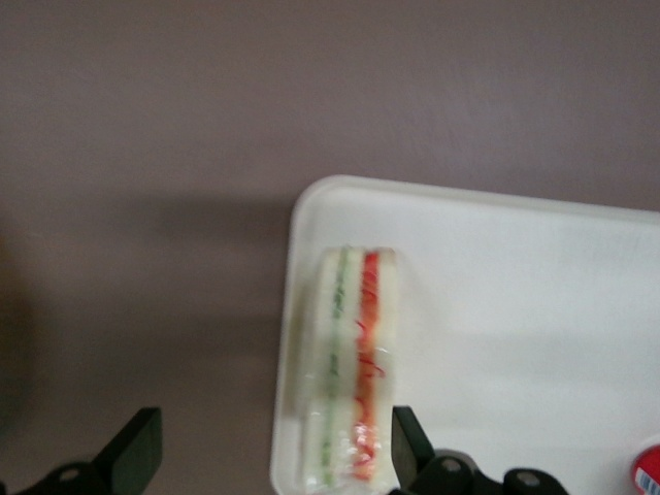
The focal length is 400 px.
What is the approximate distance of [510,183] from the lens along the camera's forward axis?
0.882 ft

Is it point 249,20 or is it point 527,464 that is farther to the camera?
point 527,464

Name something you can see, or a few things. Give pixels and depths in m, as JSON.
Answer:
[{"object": "sandwich", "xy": [352, 360], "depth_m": 0.227}, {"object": "beige tray", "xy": [515, 299], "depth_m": 0.283}]

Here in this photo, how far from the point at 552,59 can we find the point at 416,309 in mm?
186

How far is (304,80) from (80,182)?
0.581ft

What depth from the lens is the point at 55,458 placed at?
1.106 feet

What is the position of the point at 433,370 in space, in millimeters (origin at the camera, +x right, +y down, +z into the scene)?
(75, 88, 297)

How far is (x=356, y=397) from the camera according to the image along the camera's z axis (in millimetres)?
222

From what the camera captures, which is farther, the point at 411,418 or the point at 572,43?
the point at 572,43

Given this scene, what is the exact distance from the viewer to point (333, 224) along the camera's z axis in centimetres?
28.0

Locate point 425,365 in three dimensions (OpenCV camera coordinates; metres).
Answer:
(0.069, 0.084, 0.296)

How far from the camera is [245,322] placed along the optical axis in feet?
0.99

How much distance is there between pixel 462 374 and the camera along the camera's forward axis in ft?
0.97

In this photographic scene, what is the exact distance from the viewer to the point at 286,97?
268 millimetres

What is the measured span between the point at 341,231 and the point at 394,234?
1.44 inches

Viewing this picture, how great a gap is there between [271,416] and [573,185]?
27.8 cm

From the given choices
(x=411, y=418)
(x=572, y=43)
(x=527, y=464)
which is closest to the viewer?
(x=411, y=418)

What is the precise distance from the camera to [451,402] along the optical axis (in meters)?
0.30
